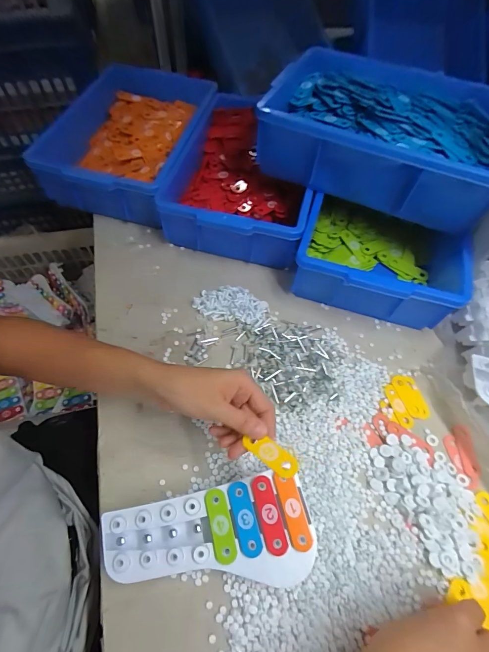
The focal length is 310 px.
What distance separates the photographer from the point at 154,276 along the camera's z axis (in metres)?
0.559

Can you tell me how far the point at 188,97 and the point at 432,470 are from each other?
2.740 feet

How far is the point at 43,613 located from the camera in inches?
11.53

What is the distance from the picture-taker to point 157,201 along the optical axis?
1.652 ft

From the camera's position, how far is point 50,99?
2.743ft

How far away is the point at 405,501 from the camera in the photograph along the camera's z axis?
0.381m

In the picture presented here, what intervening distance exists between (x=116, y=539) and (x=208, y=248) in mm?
457

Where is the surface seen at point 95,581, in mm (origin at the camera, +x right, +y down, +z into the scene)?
(-193, 330, 369)

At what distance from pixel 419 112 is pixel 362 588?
2.238 feet

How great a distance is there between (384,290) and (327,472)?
0.266 meters

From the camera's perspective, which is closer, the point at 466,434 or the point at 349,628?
the point at 349,628

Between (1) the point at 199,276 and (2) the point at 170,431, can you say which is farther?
(1) the point at 199,276

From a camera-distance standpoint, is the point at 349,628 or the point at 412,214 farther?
the point at 412,214

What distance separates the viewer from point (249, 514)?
33.7 cm

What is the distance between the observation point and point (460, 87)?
22.19 inches

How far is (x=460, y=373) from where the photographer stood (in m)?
0.465

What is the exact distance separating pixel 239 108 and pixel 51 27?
43.5cm

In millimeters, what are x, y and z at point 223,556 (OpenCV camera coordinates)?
(-23, 248, 315)

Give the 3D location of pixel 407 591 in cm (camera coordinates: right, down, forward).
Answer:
(18.4, 30.4, 34.0)

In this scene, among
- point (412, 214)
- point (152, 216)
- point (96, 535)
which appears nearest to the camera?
point (96, 535)

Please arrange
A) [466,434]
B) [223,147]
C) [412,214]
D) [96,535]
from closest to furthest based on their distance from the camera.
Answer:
[96,535] → [466,434] → [412,214] → [223,147]

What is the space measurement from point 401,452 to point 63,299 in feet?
3.427

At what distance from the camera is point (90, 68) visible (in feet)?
2.487
